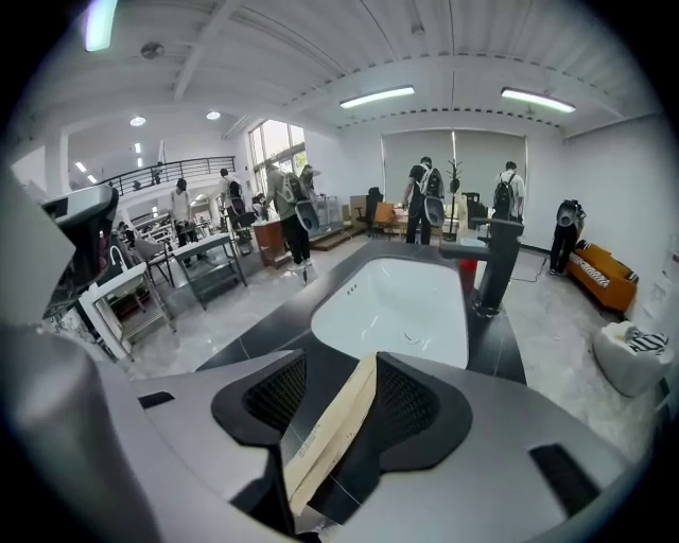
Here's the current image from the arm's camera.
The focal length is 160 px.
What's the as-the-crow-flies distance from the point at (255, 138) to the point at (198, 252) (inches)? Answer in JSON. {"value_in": 249.8}
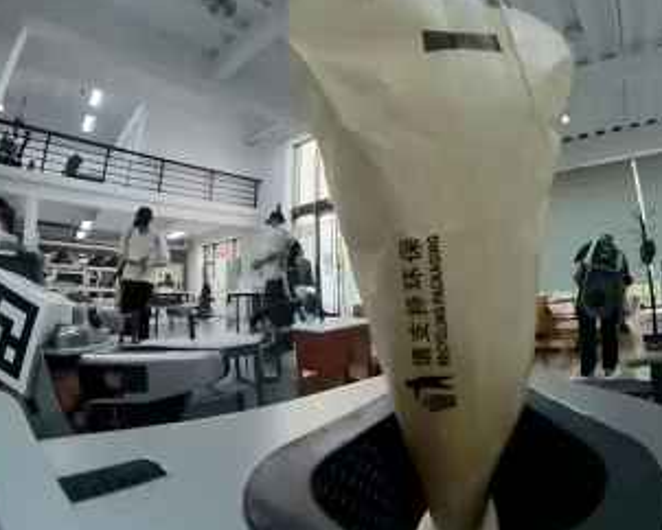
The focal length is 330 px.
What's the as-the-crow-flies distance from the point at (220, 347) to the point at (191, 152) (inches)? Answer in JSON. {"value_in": 257.3}
